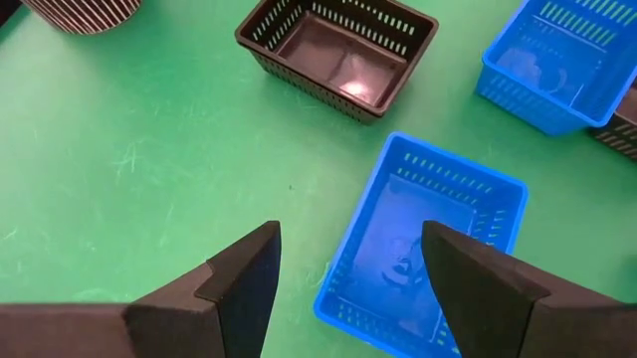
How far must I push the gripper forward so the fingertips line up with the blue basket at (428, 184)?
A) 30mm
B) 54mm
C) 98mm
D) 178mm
D) 178mm
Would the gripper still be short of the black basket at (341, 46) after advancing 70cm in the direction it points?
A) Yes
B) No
B) No
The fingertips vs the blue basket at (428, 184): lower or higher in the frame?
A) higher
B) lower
B) lower
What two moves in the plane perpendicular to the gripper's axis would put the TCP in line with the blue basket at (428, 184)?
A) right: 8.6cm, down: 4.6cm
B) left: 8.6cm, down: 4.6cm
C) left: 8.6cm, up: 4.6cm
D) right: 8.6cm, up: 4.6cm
A) right: 8.6cm, down: 4.6cm
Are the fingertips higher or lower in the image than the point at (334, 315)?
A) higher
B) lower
A) higher
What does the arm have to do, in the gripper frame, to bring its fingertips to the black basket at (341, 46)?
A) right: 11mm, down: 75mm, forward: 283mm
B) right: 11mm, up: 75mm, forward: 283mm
B) right: 11mm, up: 75mm, forward: 283mm
